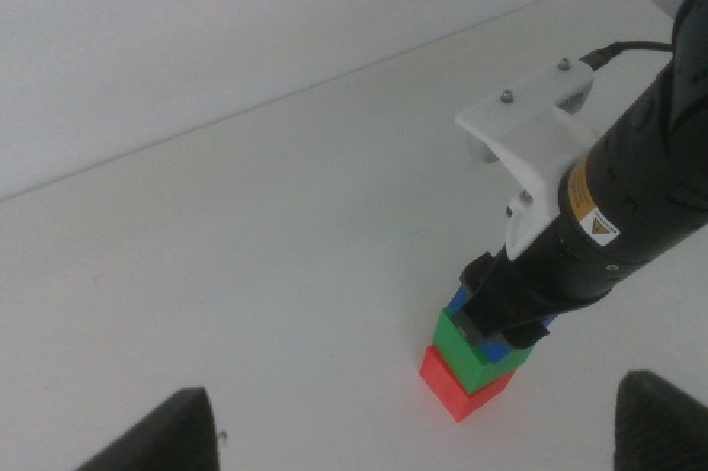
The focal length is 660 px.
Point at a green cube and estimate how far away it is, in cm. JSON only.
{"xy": [474, 369], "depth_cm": 43.4}
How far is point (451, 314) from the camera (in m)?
0.430
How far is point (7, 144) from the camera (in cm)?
54.6
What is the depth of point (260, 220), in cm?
63.0
